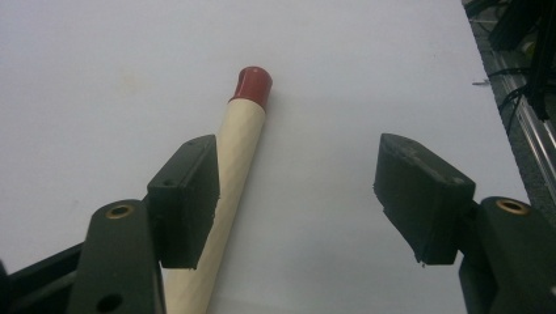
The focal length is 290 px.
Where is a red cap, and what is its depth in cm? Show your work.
Pixel: (256, 80)
Opposite edges: (239, 81), (269, 90)
Apparent size = sqrt((269 - 239)^2 + (90 - 81)^2) = 31 px
Actual size ≈ 1.9 cm
Depth = focal length * actual size / apparent size = 290 * 1.9 / 31 = 17.8 cm
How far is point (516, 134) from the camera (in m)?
1.064
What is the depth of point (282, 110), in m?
0.186
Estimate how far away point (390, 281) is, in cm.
13.0
